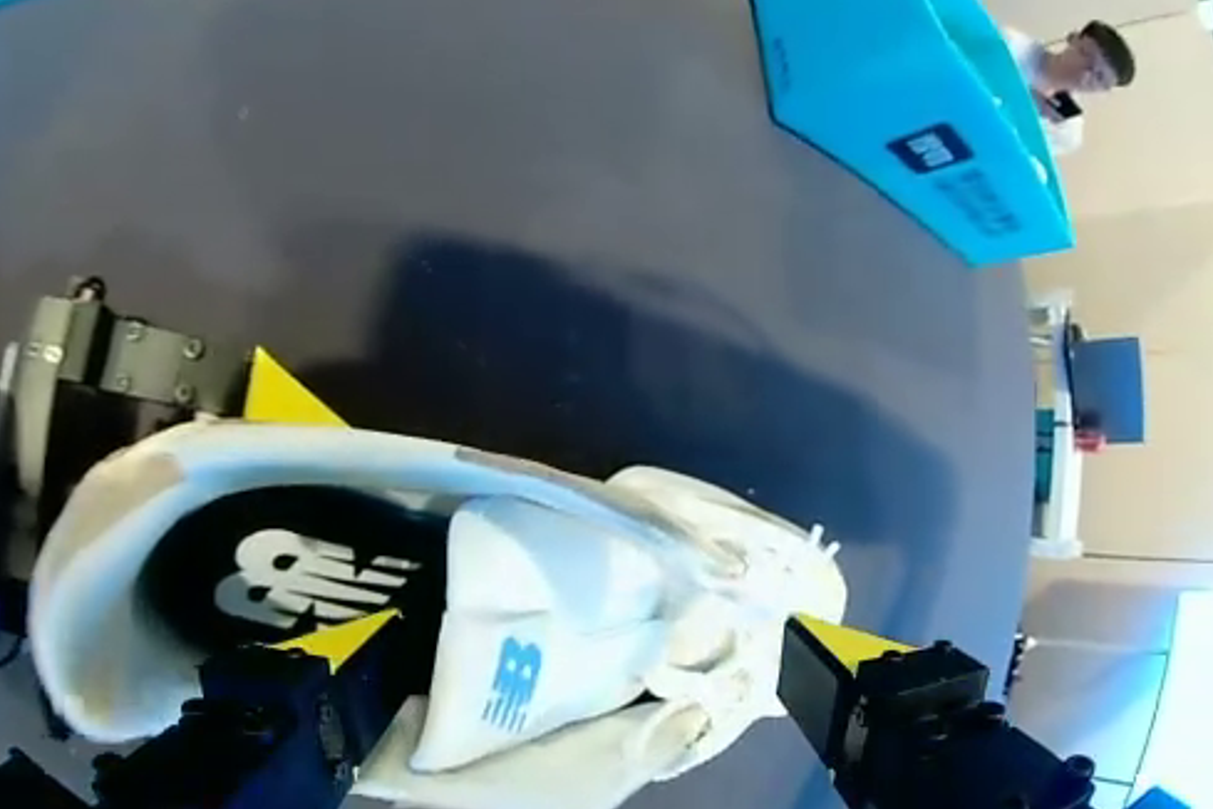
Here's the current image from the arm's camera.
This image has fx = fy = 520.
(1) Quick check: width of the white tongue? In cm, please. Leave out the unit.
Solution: 2.2
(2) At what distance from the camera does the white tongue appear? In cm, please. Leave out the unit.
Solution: 10.9
